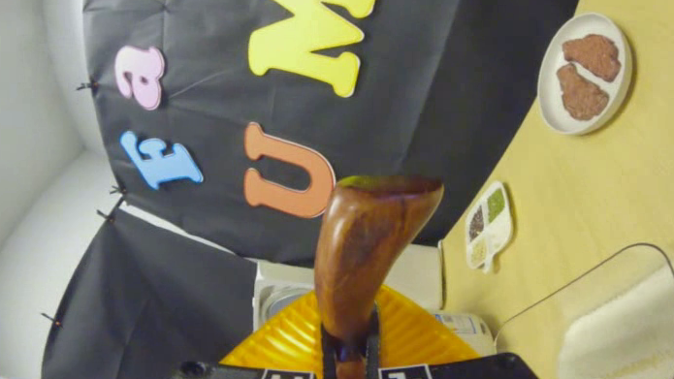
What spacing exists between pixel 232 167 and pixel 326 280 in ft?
2.824

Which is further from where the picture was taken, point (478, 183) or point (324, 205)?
point (324, 205)

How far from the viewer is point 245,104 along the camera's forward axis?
0.779 m

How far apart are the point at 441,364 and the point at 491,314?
0.537 meters

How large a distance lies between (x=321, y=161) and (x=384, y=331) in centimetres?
74.2

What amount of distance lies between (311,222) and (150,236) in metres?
0.728

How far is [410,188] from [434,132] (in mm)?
654

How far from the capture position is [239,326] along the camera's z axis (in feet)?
3.786

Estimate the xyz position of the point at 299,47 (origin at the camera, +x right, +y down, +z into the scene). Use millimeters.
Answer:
(-90, -371, 645)

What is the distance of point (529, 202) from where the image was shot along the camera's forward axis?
1.560ft

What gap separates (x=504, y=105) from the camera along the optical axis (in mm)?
584

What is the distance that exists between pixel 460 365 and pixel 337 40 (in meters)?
0.688

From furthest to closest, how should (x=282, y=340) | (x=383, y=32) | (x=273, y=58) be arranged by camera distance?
1. (x=273, y=58)
2. (x=383, y=32)
3. (x=282, y=340)

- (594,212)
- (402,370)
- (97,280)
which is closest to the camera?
(402,370)

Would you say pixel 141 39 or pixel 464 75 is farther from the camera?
pixel 141 39

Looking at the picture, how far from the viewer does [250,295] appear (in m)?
1.151

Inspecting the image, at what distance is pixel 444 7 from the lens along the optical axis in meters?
0.480

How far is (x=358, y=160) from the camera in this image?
0.790m

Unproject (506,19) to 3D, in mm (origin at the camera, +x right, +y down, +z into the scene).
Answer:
(340, -371, 454)

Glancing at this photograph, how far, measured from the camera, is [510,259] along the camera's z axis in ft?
1.619

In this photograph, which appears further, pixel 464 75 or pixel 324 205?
pixel 324 205

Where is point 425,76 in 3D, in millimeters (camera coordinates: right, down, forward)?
(191, -273, 602)

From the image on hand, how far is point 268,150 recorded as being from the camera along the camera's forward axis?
83.8cm
